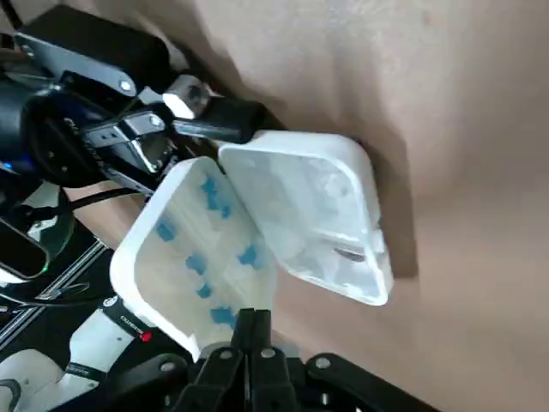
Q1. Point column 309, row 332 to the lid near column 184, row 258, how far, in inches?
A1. about 10.9 inches

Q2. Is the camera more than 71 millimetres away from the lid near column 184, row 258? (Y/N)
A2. Y

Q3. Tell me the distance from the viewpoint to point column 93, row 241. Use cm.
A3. about 131.9 centimetres

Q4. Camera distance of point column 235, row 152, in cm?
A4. about 15.2 centimetres

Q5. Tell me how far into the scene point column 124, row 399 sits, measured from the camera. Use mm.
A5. about 88 millimetres

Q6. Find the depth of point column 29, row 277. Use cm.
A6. about 20.9 centimetres

